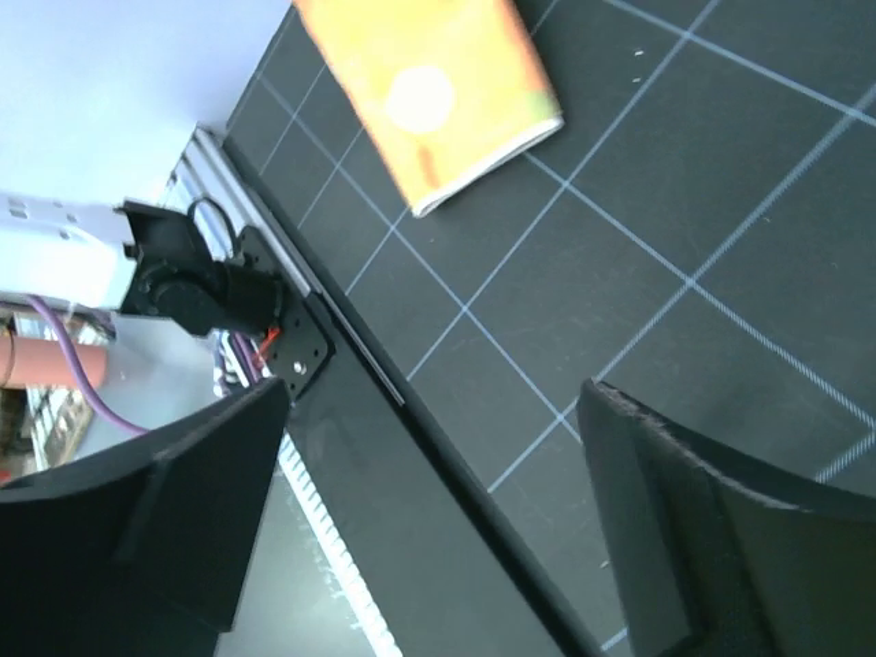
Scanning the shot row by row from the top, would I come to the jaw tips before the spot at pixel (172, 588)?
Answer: Yes.
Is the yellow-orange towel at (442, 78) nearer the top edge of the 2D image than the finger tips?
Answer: Yes.
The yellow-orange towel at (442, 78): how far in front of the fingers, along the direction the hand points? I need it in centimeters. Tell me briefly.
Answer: It's 29.0 cm.
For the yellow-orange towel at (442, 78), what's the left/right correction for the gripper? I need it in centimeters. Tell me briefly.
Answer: My estimate is 0.3 cm right.
